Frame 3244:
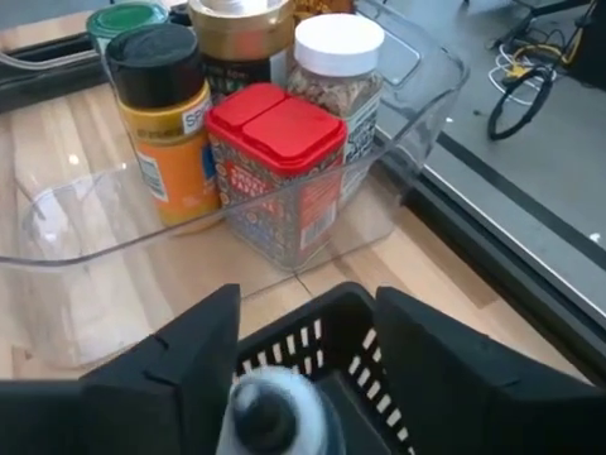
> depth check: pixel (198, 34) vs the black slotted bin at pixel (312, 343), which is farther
Pixel (198, 34) is farther.
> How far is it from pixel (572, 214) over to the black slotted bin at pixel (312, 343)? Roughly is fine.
Best guess: 154 cm.
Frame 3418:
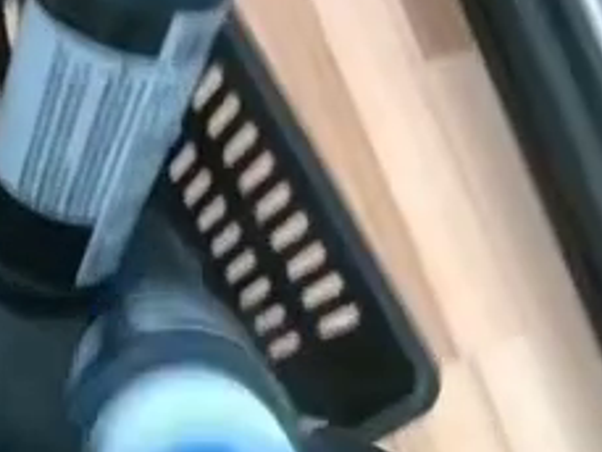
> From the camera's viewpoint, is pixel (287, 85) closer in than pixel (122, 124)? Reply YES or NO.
NO.
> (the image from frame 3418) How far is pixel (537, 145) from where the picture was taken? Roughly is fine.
Roughly 24 cm.
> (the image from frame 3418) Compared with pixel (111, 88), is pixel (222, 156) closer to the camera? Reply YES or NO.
NO.
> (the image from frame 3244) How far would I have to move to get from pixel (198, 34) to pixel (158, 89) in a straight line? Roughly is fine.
Just about 5 cm.
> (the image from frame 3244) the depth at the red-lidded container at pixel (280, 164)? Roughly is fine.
That's 19 cm.
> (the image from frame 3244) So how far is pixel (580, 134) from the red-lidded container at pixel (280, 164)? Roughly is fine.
I get 192 cm.
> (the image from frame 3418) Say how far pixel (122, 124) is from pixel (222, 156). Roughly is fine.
That's roughly 4 cm.
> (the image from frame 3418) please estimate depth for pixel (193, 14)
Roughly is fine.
I'd say 14 cm.
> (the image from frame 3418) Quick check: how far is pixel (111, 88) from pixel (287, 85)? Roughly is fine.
Roughly 9 cm in a straight line.
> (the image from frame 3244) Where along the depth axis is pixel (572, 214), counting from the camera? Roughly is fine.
I'd estimate 143 cm.
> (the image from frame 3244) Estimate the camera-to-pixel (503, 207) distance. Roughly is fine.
The camera is 130 cm from pixel (503, 207).
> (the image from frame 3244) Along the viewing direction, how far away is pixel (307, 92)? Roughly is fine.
About 21 cm.
